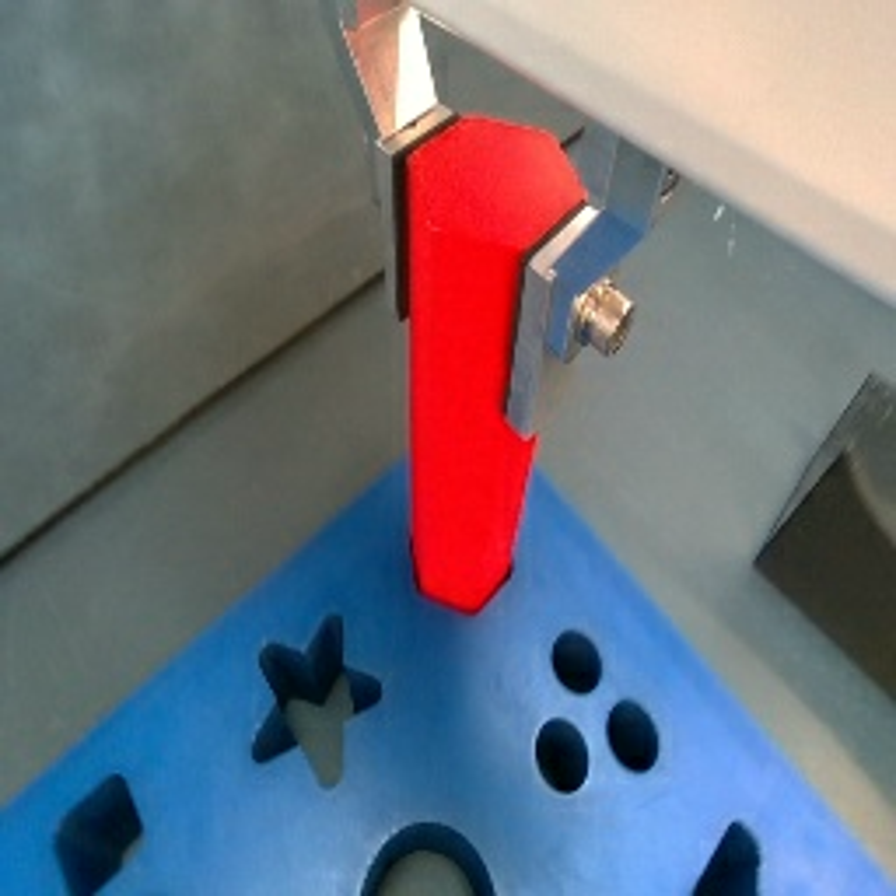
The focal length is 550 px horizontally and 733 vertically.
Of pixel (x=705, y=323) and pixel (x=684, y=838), pixel (x=684, y=838) is higher.
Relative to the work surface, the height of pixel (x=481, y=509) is 103 mm.
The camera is 243 mm above the work surface.
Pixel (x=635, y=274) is 0 mm above the work surface.
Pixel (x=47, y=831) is 48 mm above the work surface.
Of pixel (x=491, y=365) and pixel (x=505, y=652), pixel (x=491, y=365) is higher.
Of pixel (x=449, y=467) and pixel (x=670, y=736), pixel (x=449, y=467) is higher.
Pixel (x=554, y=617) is 49 mm above the work surface.
